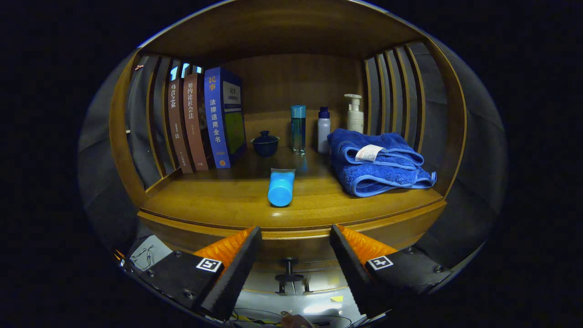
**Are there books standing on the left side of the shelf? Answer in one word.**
Yes

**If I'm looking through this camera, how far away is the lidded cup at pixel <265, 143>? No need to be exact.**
13 inches

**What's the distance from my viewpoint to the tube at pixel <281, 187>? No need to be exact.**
6 inches

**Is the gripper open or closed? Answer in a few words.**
The gripper is open.

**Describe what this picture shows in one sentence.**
A fisheye view shows a gripper in front of a wooden shelf holding books, a dark lidded cup, several bottles, a light blue tube and a folded blue towel.

